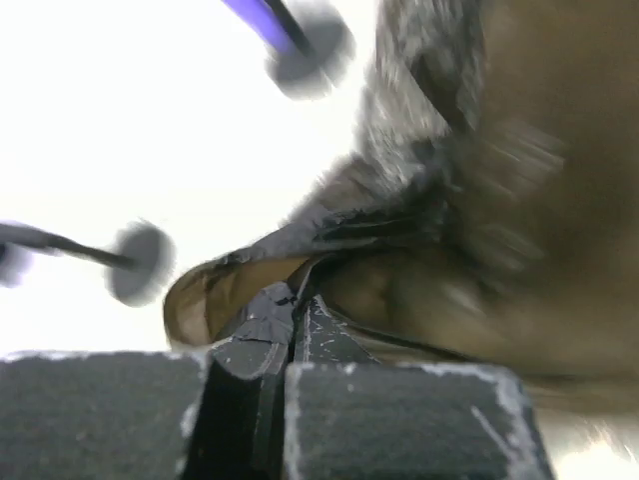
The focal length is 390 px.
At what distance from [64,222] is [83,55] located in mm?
251

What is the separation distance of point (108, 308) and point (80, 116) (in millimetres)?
291

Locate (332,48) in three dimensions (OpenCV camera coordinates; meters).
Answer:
(0.018, -0.237, 0.476)

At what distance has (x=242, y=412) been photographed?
48mm

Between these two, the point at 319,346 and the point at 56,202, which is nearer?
the point at 319,346

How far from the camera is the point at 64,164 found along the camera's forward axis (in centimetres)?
58.4

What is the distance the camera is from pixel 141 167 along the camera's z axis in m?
0.59

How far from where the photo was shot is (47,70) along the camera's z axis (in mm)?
525

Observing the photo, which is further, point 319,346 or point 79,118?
point 79,118

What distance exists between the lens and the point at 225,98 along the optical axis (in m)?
0.55

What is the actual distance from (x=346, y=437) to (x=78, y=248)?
0.51m

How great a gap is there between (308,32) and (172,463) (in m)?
0.55

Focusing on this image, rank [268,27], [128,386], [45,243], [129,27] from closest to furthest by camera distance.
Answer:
1. [128,386]
2. [45,243]
3. [268,27]
4. [129,27]

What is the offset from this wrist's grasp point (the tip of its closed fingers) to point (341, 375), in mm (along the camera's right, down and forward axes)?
(8, -6, -116)

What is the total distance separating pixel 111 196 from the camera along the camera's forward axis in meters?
0.60

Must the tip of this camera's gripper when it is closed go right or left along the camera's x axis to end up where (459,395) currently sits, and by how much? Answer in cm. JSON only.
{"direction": "right", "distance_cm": 1.8}

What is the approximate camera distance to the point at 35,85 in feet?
1.71

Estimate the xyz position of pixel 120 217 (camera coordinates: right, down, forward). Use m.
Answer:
(-0.295, -0.037, 0.578)

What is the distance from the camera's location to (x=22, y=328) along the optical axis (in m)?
0.59

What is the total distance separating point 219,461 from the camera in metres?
0.04

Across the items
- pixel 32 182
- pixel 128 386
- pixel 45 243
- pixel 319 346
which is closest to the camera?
pixel 128 386

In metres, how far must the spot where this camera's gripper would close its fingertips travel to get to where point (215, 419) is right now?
0.11

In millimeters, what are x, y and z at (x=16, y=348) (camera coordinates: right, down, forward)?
(-465, 163, 595)

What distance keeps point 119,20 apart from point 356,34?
36.8 centimetres

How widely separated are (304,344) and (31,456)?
60 mm

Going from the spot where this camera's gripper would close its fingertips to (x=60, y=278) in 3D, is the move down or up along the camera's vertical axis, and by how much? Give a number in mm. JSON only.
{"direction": "down", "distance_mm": 38}

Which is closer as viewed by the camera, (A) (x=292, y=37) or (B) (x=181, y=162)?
(A) (x=292, y=37)
